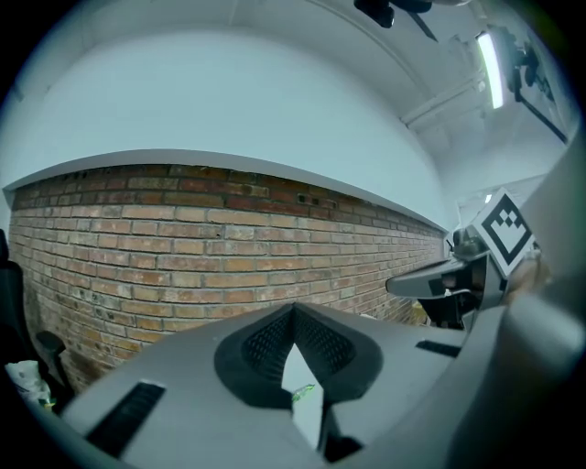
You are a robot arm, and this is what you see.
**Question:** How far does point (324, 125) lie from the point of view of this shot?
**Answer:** 22 in.

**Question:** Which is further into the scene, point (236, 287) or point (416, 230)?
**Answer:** Point (416, 230).

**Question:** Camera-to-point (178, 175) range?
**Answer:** 16 in.

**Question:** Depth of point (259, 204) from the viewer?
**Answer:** 21 in.

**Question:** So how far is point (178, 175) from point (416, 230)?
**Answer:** 76 in.

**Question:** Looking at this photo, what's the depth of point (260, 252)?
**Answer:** 21 in.

